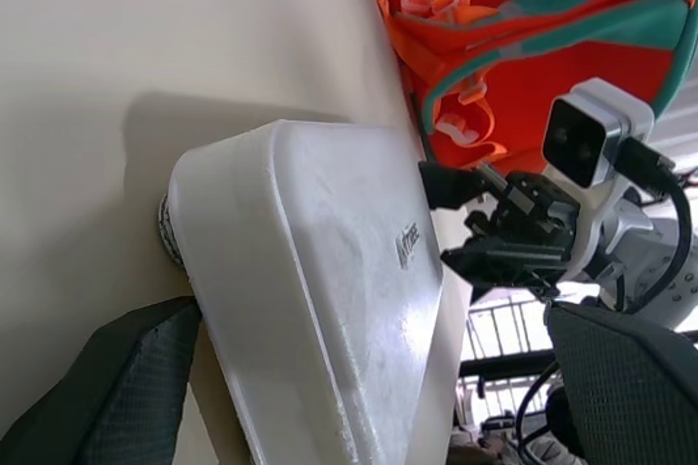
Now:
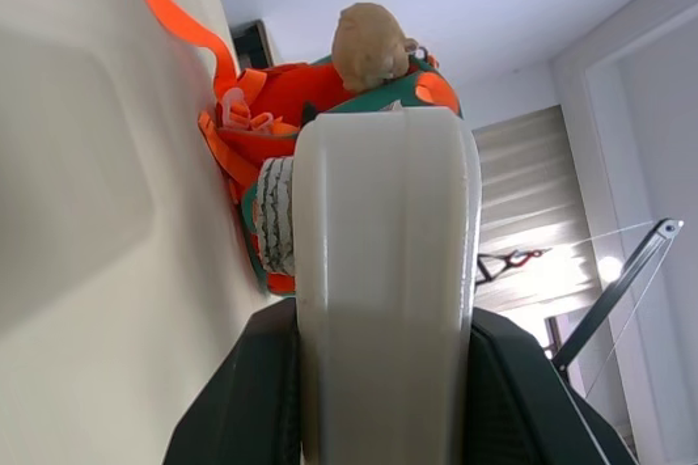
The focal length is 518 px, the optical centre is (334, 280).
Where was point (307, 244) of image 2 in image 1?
moved
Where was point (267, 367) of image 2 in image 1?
on the gripper
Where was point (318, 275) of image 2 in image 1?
moved
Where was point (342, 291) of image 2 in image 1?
moved
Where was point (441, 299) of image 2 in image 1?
moved
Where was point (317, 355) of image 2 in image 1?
moved
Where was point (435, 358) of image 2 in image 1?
moved
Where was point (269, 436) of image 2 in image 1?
on the gripper
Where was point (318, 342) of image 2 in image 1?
moved
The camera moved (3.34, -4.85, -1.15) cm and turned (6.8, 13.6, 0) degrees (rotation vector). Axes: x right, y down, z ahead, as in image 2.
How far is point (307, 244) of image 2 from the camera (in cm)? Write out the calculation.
Same point in image 1: it moved, so can't triangulate
Depth: about 7.5 cm
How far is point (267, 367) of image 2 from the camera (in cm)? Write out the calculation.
Same point in image 1: it moves with the camera, so can't triangulate
Depth: about 6.8 cm
